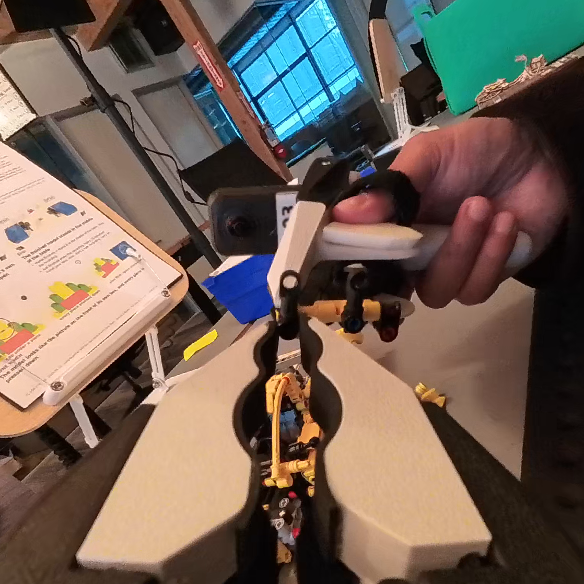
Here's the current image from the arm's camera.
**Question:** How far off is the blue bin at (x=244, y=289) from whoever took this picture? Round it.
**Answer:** roughly 71 cm

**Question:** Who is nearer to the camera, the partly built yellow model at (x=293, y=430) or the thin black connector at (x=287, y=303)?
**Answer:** the thin black connector

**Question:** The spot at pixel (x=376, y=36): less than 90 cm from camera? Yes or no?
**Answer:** no

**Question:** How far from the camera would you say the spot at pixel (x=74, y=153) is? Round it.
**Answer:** roughly 440 cm

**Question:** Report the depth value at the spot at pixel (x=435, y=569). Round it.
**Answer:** roughly 6 cm

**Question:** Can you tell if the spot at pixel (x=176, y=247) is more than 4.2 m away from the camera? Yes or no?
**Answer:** no

